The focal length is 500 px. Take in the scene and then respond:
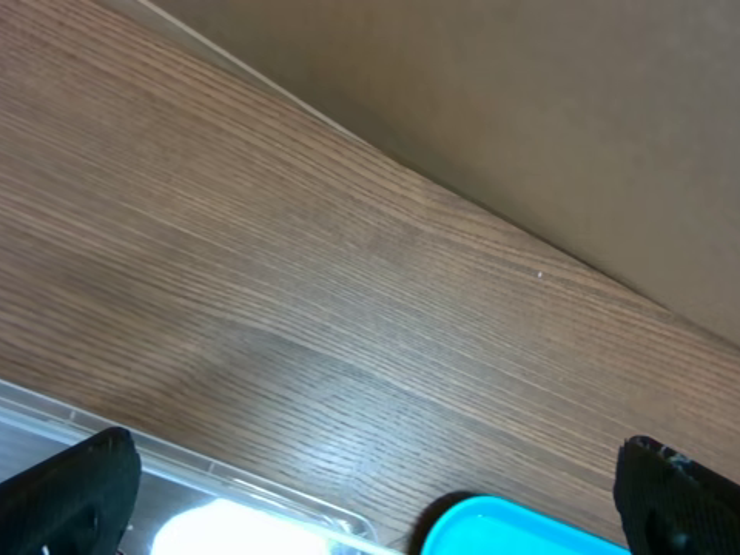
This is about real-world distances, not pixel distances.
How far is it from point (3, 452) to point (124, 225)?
0.149 meters

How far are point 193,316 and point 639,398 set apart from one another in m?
0.364

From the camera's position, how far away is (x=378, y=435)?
34.7 cm

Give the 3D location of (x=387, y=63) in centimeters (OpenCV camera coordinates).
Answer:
(1.2, -14.3, 33.5)

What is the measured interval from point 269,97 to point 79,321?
0.692 feet

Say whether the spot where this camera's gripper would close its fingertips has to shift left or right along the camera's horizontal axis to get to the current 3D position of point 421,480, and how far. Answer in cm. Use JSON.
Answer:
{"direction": "right", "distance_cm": 3.5}

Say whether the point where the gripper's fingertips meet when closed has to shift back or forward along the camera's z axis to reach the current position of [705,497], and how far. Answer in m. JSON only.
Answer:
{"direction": "back", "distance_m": 0.025}

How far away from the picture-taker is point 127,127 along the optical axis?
0.353m

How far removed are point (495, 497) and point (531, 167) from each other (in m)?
0.241

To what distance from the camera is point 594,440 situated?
39.6cm

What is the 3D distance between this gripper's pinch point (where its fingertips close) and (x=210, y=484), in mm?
249

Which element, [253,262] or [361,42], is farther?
[253,262]

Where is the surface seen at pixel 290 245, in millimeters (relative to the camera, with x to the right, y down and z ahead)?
(-57, -23, 365)

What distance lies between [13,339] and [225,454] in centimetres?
14.4

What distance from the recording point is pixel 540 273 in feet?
1.386

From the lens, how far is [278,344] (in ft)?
1.128

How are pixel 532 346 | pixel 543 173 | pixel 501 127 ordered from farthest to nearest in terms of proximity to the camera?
1. pixel 532 346
2. pixel 543 173
3. pixel 501 127

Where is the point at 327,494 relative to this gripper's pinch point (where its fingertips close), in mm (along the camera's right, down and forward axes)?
(-28, 108, 232)

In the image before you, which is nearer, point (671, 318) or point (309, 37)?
point (309, 37)

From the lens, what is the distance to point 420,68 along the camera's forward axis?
0.326 meters

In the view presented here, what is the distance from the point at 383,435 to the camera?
0.348m

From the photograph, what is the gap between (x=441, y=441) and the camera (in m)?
0.359

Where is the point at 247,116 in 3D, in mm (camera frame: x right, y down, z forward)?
(-93, -122, 382)

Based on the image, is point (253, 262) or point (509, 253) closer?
point (253, 262)

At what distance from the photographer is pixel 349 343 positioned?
35.9 centimetres

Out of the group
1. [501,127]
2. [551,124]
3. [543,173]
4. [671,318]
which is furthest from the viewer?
[671,318]

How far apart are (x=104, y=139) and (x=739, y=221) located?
429 millimetres
